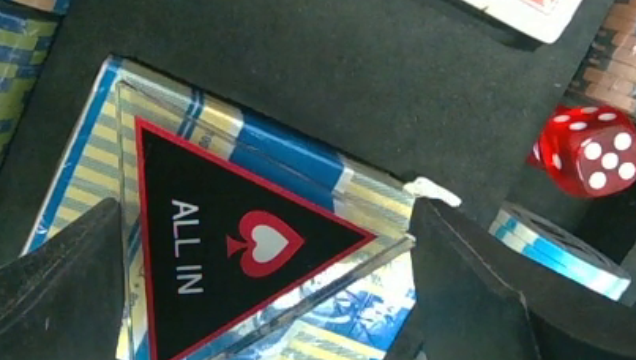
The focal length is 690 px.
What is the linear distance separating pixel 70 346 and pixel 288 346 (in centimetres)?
7.6

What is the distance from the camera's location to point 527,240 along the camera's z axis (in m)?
0.17

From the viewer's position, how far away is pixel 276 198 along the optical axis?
0.14 m

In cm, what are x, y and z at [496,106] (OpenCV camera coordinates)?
(4.3, -1.8, 16.8)

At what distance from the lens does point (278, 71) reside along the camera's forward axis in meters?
0.15

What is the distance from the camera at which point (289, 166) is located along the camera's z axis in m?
0.15

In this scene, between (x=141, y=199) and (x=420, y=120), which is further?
(x=420, y=120)

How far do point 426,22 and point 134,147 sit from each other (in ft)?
0.24

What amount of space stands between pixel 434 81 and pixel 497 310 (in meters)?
0.08

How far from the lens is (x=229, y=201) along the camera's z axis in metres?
0.14

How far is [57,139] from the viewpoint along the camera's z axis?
15.1 cm

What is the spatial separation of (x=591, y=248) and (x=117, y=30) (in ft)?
0.45

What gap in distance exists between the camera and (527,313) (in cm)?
8.5

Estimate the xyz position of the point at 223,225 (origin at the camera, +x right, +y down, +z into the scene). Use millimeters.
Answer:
(-19, 9, 137)

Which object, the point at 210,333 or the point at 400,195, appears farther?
the point at 400,195

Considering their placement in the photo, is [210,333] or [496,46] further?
[496,46]

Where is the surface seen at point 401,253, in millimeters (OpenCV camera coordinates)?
(19, 17, 162)

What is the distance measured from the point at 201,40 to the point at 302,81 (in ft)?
0.08

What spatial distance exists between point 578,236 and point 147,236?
129 mm

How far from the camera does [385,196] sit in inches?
6.37

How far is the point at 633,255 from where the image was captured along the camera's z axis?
190mm
